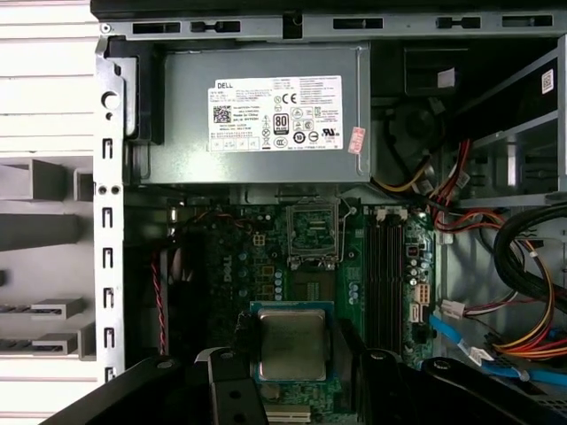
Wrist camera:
breadth of the power supply: 3.1 in
the power supply span: 4.7 in
the power supply compared to the motherboard, nearer: the power supply
